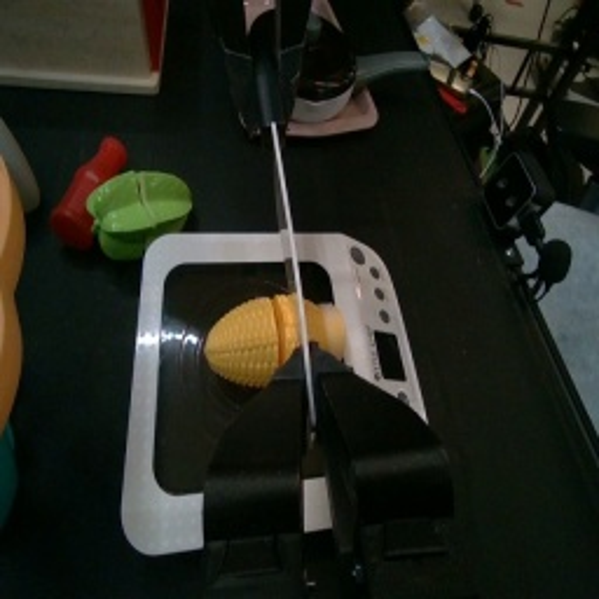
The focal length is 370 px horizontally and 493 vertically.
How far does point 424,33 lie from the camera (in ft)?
2.21

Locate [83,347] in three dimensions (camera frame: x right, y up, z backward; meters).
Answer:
(-0.126, -0.020, -0.211)

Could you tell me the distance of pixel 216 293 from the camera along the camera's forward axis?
225 mm

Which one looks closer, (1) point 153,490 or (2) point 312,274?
(1) point 153,490

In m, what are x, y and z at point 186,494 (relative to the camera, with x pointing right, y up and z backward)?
(-0.056, -0.070, -0.177)

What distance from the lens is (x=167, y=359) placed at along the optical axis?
0.668 ft

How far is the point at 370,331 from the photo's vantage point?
0.23 m

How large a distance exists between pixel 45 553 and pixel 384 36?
454 millimetres

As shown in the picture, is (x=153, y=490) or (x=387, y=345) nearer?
(x=153, y=490)

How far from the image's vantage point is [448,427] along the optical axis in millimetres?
226

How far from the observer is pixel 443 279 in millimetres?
275

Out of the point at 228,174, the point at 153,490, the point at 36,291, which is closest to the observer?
the point at 153,490

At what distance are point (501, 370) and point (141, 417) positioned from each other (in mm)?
228

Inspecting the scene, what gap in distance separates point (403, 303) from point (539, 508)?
0.401 ft

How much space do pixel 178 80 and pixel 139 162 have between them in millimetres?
85

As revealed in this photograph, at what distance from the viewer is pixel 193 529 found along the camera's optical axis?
170mm

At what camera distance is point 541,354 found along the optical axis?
260 mm

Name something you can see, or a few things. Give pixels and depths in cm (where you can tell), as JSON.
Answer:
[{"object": "white scale", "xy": [181, 375], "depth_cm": 20.2}, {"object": "thin knife", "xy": [281, 211]}, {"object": "corn", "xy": [272, 338]}]
